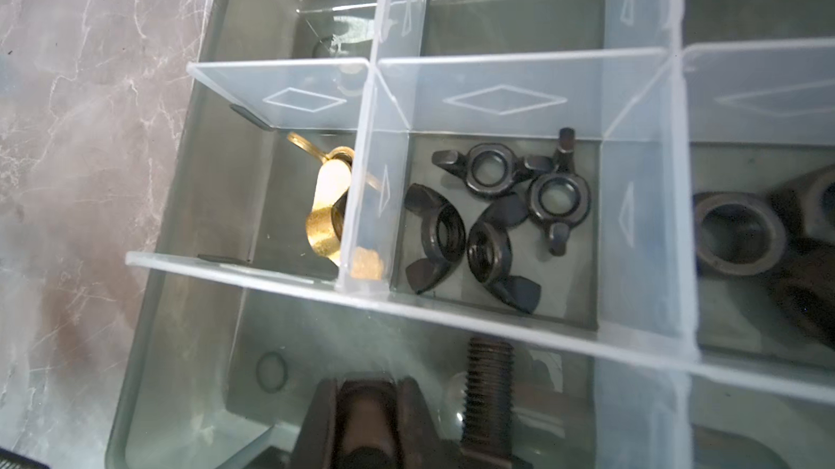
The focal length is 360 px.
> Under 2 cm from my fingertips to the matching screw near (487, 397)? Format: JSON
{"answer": false}
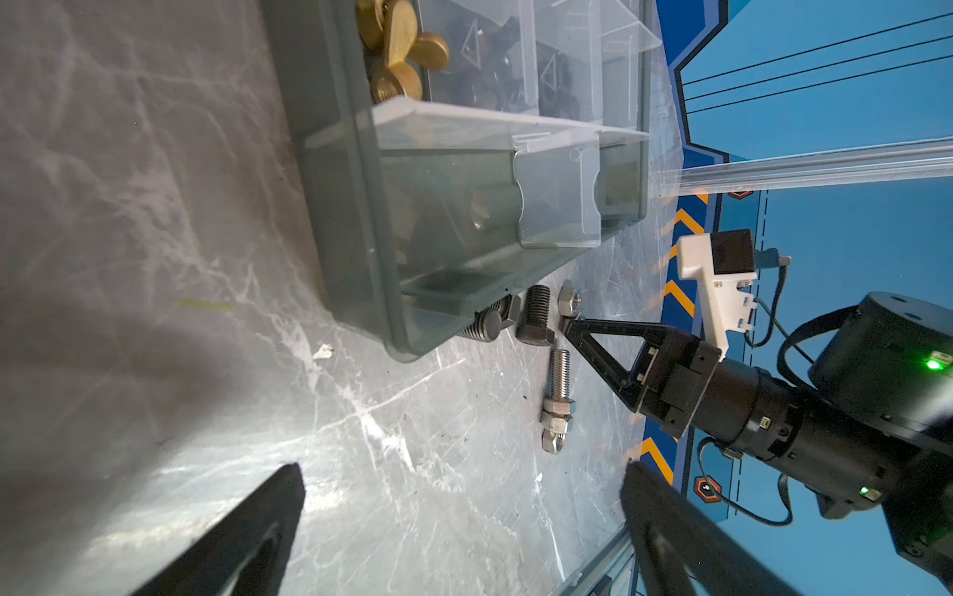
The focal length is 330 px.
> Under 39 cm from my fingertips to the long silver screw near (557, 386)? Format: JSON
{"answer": true}
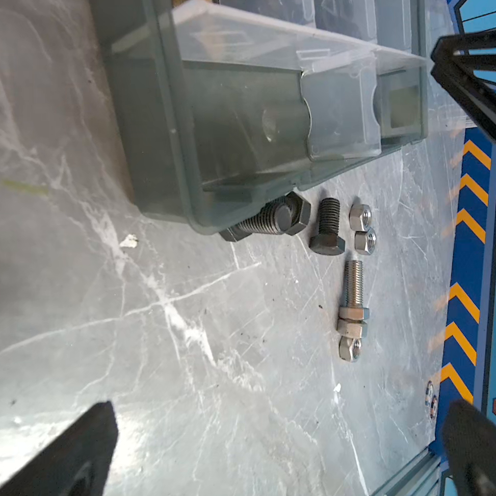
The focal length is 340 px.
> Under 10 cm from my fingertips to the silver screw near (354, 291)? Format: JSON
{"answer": false}
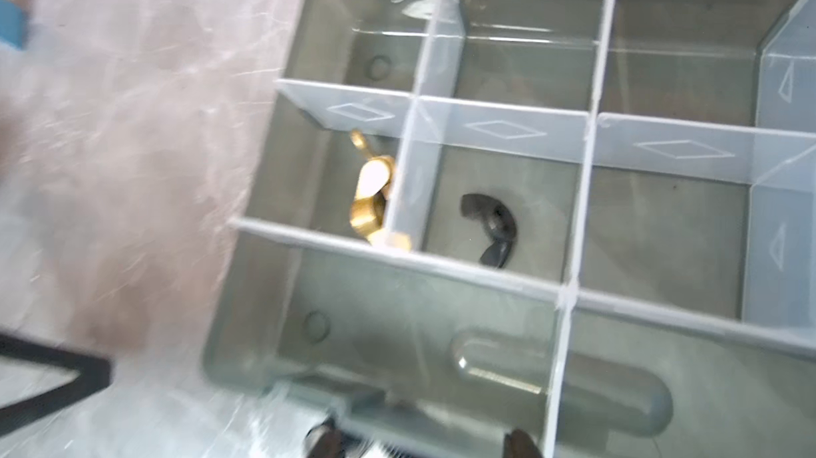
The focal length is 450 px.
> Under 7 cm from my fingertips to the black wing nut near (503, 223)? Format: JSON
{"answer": false}
